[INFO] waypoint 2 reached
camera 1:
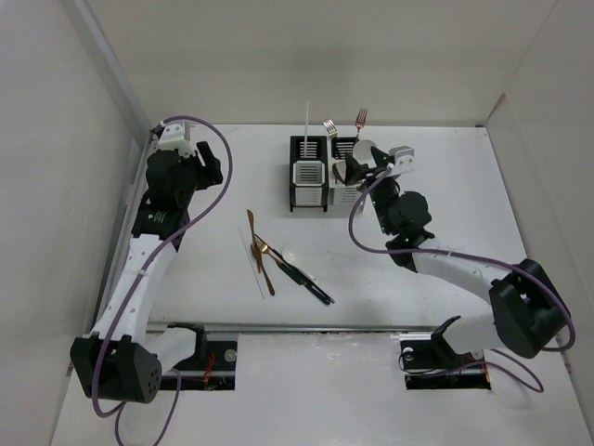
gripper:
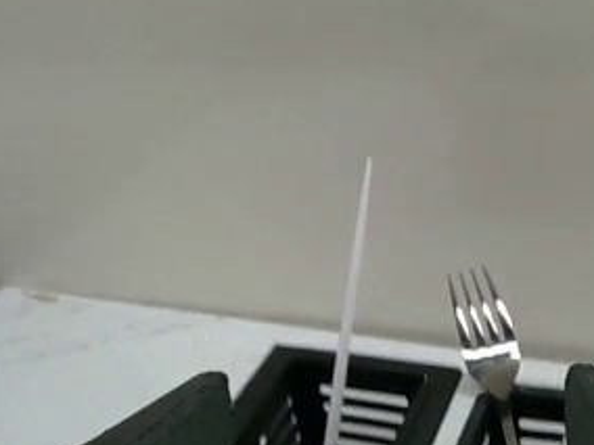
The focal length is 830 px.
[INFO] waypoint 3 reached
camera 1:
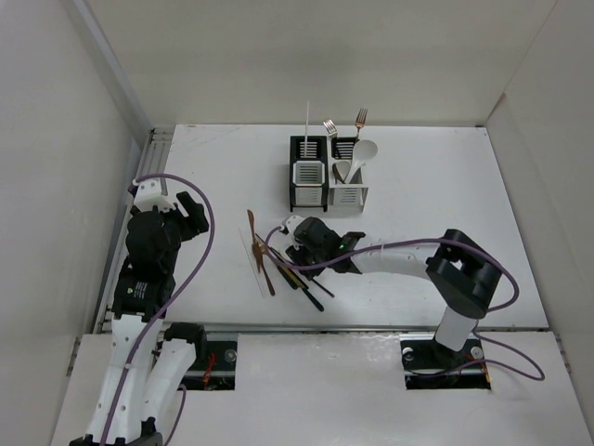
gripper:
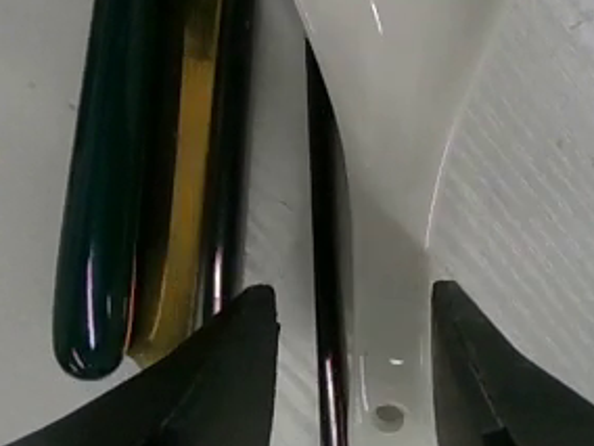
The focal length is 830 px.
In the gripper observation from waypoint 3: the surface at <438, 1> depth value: 0.148 metres
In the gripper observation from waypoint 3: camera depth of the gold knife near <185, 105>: 0.159 metres
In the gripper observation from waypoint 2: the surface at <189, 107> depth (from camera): 0.629 metres
